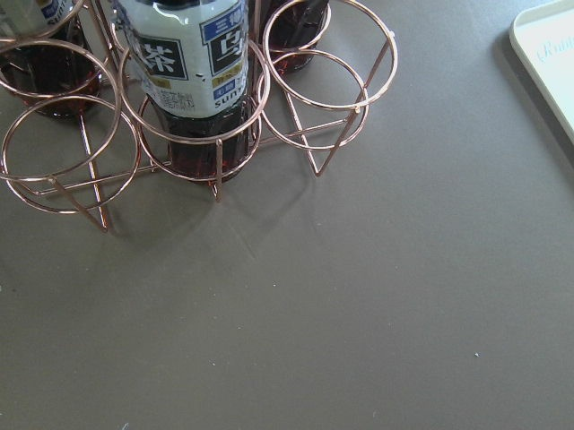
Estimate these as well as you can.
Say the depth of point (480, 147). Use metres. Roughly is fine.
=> 0.40
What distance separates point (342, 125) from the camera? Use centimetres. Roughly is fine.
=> 38
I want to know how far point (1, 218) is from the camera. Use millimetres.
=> 316
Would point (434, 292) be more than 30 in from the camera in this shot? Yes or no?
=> No
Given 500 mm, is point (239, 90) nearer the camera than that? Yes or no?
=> Yes
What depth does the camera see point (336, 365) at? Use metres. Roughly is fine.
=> 0.33
